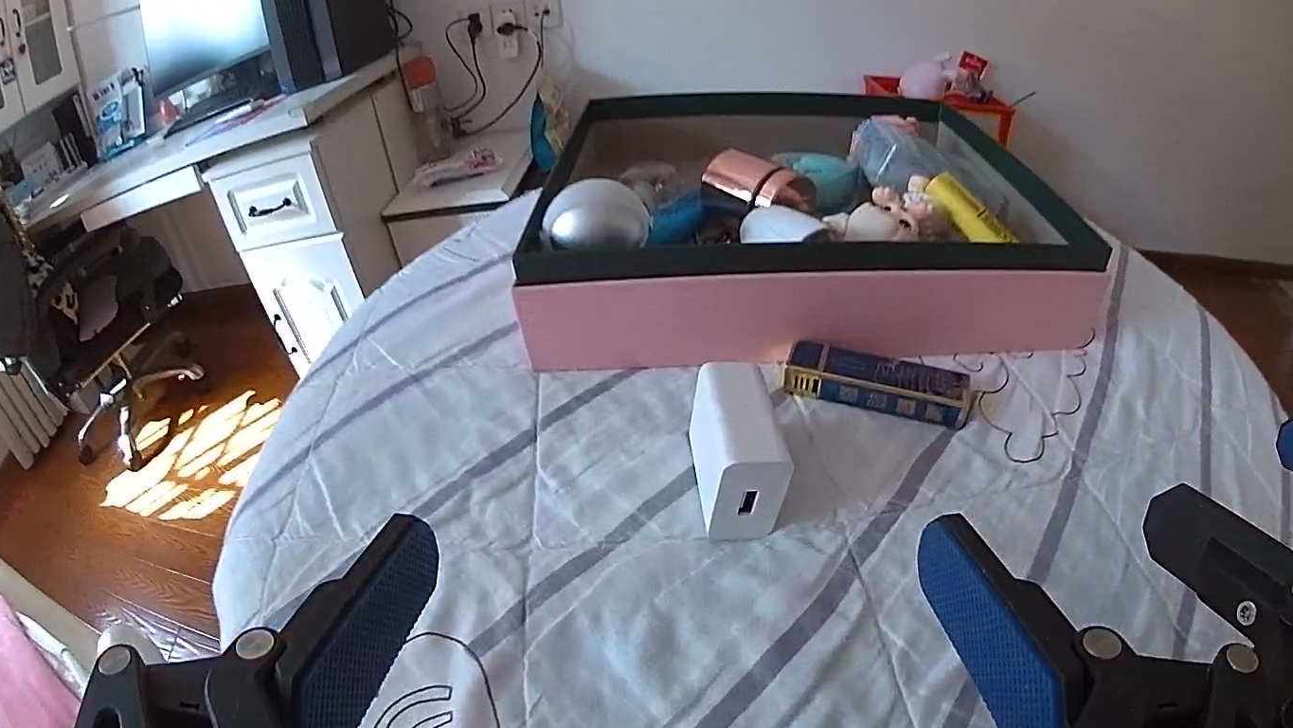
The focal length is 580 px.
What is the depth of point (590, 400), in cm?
24.4
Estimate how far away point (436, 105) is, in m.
1.22
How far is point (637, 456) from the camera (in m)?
0.22
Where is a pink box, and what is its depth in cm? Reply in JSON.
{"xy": [811, 320], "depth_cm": 24.4}
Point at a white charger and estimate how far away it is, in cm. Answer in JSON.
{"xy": [735, 453], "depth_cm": 17.1}
